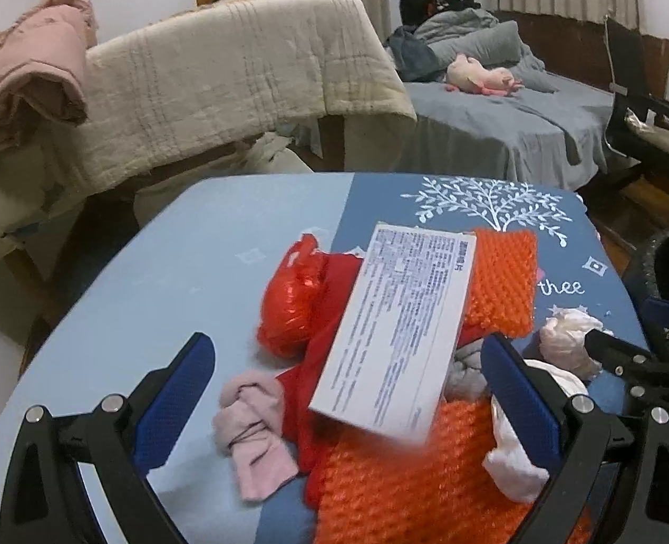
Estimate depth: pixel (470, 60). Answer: 102.0 centimeters.
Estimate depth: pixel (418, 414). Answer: 12.4 centimeters.
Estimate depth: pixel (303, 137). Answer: 195.4 centimeters.
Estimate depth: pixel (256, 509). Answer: 14.1 centimeters.
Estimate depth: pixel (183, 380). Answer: 9.3 centimeters.
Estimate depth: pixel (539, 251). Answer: 27.2 centimeters.
